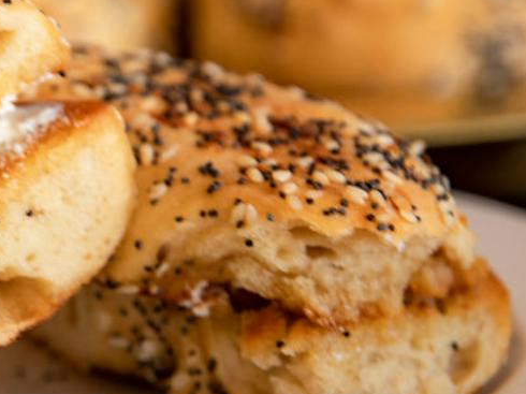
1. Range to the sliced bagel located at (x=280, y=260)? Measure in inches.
Maybe 16.5in.
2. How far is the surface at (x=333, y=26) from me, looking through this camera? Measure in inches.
Around 23.6in.
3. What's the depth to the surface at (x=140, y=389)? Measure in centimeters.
Maybe 43.9cm.
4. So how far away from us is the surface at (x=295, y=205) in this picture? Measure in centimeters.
Somewhere near 41.6cm.
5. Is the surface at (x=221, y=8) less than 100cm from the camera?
Yes
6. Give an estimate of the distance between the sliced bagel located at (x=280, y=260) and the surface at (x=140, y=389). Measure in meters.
Best guess: 0.033m.
